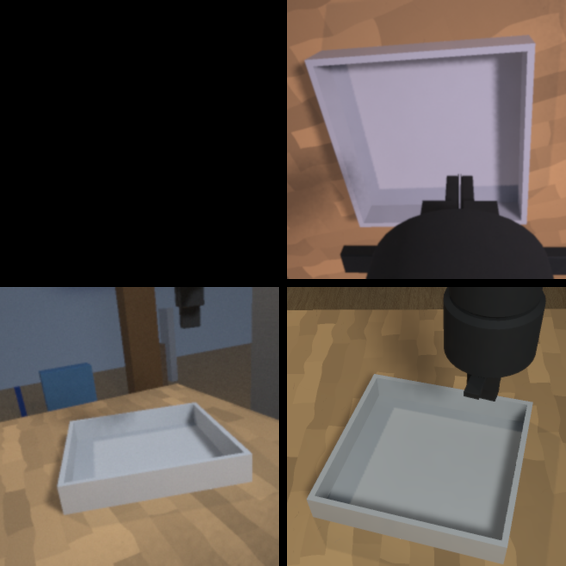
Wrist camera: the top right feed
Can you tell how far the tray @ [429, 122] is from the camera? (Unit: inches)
Around 14.1 inches.
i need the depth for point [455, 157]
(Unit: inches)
Around 14.9 inches.
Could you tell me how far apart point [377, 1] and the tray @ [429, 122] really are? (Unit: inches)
Around 5.5 inches.
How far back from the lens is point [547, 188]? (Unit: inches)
Around 15.2 inches.
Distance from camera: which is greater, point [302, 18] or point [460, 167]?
Point [460, 167].
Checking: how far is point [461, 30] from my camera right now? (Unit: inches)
Around 11.9 inches.
